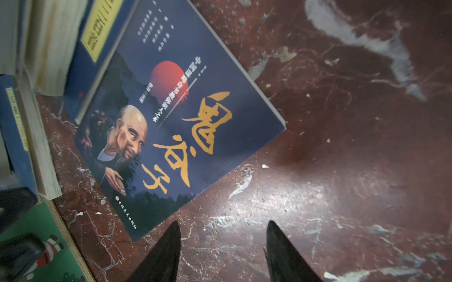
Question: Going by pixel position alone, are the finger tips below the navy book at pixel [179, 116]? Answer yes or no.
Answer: Yes.

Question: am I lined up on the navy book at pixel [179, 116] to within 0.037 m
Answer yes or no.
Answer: No.

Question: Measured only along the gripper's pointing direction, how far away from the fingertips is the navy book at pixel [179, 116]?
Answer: 6.3 cm ahead.

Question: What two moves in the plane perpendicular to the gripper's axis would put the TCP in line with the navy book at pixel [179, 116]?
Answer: Move the gripper 3.6 cm to the left and 4.4 cm up.

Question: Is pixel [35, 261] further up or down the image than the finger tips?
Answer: In the image, pixel [35, 261] appears further down.

